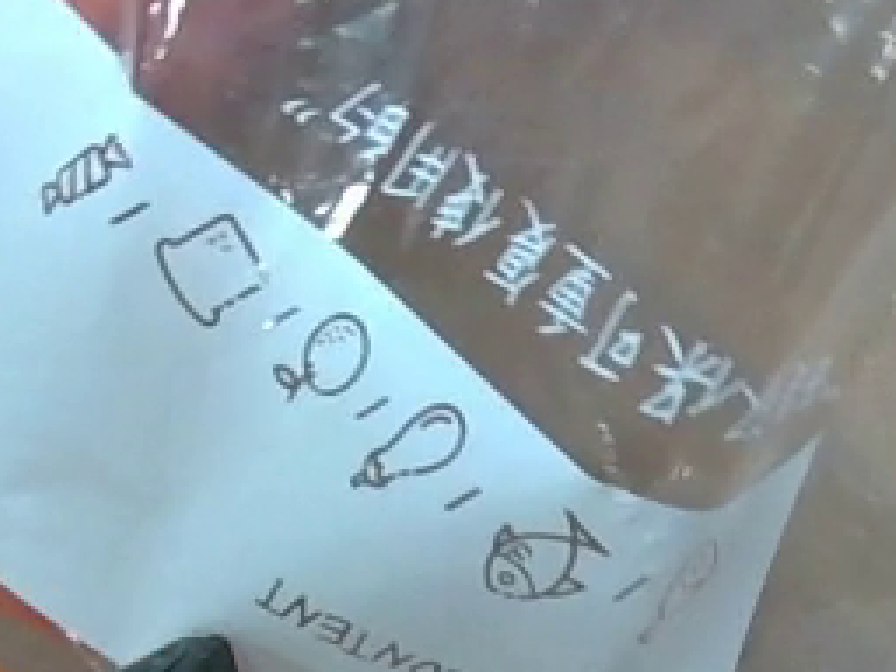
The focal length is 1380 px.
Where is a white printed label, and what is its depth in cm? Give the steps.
Pixel: (141, 390)
Edge pixels: (95, 648), (342, 250)
Size in the image = √((342 - 95)² + (648 - 250)²) = 468 px
Real size ≈ 5.1 cm
Distance from the camera = focal length × real size / size in the image = 1380 × 5.1 / 468 = 15.0 cm
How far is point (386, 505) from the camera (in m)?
0.14
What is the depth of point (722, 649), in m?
0.16
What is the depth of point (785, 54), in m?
0.24
